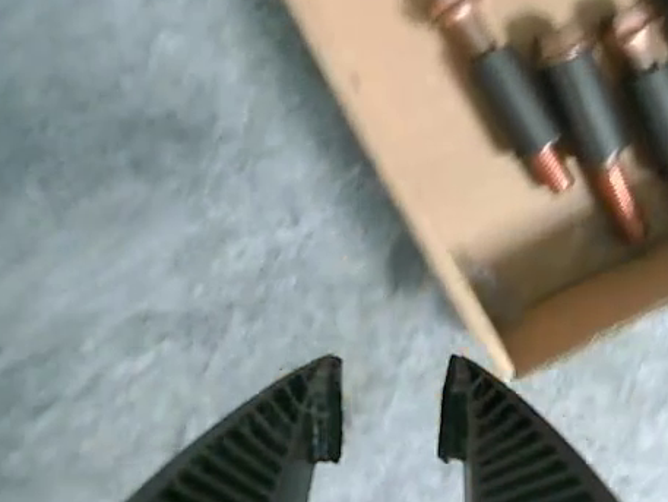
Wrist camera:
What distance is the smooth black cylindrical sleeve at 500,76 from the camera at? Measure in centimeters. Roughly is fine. Somewhere near 20 centimeters.
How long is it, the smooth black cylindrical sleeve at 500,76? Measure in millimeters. 34 millimeters, roughly.
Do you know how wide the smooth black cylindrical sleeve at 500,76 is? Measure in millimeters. 14 millimeters
